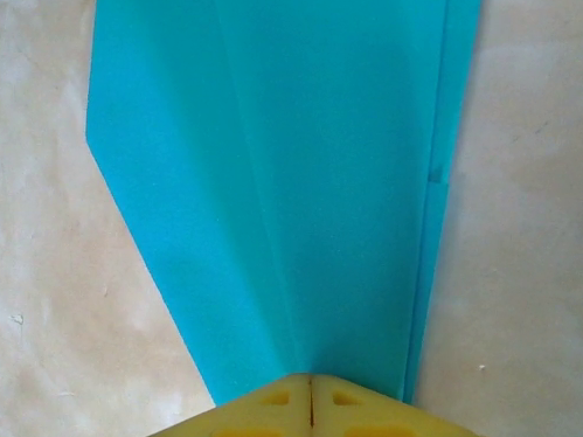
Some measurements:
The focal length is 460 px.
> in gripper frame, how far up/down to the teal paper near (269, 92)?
up: 5.6 cm
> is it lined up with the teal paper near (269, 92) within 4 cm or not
no
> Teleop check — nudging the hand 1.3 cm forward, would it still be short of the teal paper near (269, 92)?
yes
